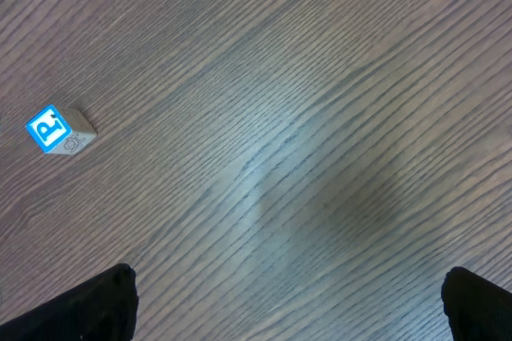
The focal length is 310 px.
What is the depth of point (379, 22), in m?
0.262
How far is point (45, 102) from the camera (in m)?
0.280
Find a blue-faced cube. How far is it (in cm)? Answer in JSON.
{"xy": [60, 129], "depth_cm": 24.9}
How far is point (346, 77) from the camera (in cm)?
26.4
